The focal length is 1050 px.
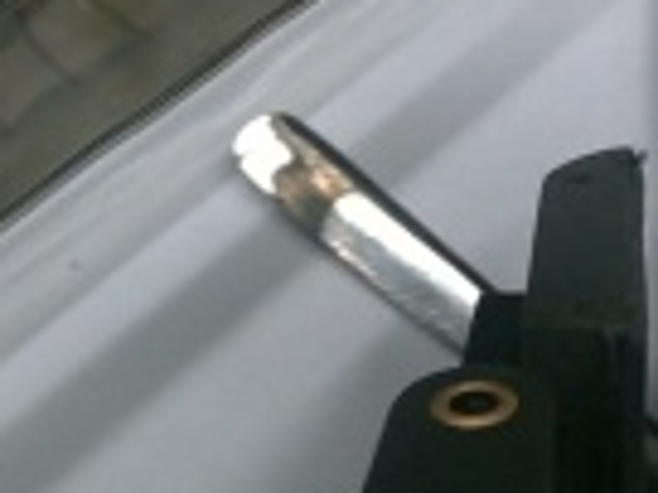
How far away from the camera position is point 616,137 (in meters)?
0.136

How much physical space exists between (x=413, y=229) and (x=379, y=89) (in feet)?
0.076

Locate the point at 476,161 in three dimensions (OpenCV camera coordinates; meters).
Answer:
(0.019, -0.011, 0.138)

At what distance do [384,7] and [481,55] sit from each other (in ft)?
0.055

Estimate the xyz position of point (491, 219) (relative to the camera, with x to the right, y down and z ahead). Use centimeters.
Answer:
(2.1, -0.3, 13.4)

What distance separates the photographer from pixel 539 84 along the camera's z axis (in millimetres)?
142

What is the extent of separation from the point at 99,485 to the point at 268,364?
22mm

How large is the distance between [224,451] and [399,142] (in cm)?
4.5

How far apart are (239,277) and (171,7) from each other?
0.034 metres

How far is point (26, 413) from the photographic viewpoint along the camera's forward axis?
5.22 inches

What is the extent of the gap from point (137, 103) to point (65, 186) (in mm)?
14

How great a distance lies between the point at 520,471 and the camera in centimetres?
6.3

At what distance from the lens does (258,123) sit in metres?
0.145

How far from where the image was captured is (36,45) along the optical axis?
0.417ft

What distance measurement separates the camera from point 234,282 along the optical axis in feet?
0.445

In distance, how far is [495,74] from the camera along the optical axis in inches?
5.66

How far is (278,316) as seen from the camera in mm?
133

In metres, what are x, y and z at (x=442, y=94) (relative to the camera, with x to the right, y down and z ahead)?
(0.016, -0.021, 0.144)
